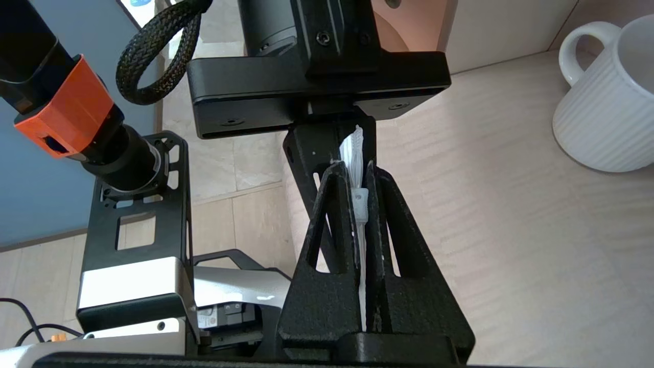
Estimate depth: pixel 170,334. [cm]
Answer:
41.9
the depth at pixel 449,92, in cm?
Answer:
36.0
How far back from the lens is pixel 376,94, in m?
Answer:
0.162
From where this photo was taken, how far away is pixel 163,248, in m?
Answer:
0.487
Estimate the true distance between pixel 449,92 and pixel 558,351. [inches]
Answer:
10.2
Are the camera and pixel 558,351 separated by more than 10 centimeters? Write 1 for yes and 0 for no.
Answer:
1
